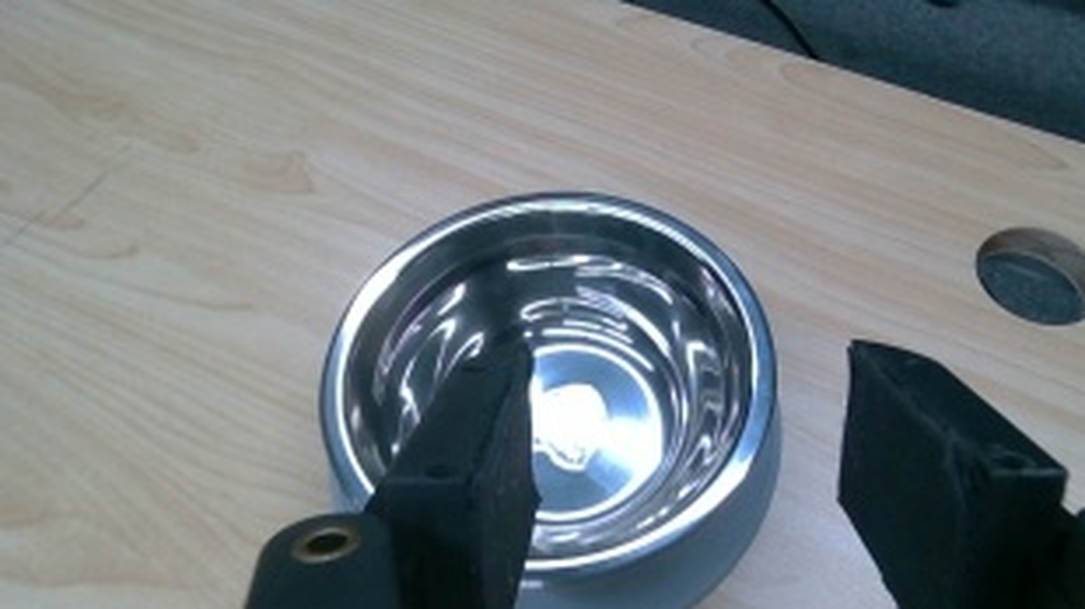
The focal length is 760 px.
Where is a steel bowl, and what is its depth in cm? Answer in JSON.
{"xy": [575, 274], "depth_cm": 28.0}
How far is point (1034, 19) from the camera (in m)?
1.449
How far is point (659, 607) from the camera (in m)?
0.240
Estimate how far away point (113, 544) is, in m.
0.259
